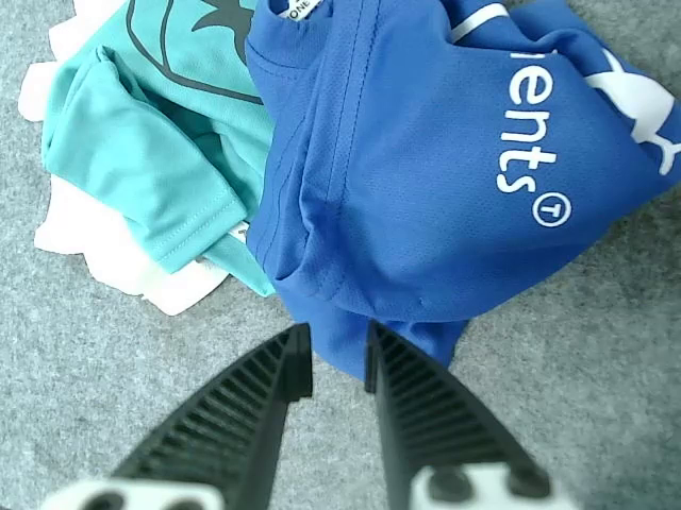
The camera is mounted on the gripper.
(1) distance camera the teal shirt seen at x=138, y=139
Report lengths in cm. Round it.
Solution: ~23 cm
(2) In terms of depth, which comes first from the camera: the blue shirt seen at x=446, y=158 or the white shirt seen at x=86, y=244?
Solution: the blue shirt
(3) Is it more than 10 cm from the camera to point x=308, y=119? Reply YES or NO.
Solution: YES
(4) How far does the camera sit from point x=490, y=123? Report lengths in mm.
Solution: ~169 mm
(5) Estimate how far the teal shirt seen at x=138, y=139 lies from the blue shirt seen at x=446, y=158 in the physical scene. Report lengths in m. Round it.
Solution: ~0.15 m
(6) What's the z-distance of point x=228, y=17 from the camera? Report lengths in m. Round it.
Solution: ~0.24 m
